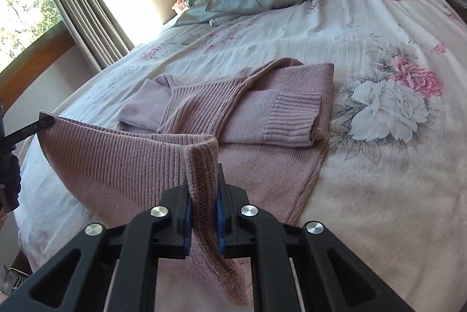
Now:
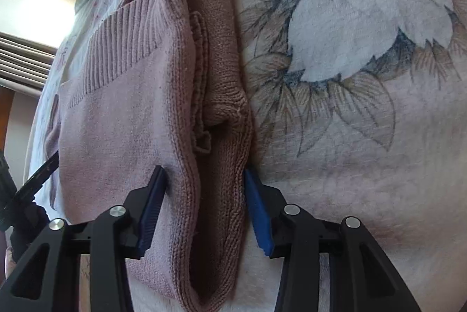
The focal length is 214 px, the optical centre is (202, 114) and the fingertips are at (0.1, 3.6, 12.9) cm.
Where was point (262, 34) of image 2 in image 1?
[341, 117]
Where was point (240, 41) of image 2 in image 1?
[331, 116]
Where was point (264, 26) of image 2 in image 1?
[343, 115]
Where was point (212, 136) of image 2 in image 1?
[313, 143]
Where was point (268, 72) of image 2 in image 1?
[339, 131]
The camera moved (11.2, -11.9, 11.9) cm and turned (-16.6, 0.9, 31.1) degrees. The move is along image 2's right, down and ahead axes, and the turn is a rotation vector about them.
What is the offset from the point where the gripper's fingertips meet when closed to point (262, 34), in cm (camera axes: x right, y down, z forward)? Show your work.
In image 1: (341, 117)
Lens distortion: too large to triangulate
Depth by eye ≈ 11.9 cm
Right of the camera ≈ 3.6 cm
Down from the camera ≈ -4.8 cm
From the fingertips = (right, down, depth) − fingertips = (3.6, -4.8, 11.9) − (0.1, 3.6, 12.9) = (3.5, -8.4, -1.0) cm
If I closed now, would that point be between the fingertips? no
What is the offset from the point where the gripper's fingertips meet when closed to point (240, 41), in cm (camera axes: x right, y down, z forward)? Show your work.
In image 1: (331, 116)
Lens distortion: too large to triangulate
Depth by eye ≈ 13.0 cm
Right of the camera ≈ 2.4 cm
Down from the camera ≈ -4.7 cm
From the fingertips = (right, down, depth) − fingertips = (2.4, -4.7, 13.0) − (0.1, 3.6, 12.9) = (2.3, -8.3, 0.1) cm
If I closed now, would that point be between the fingertips? no
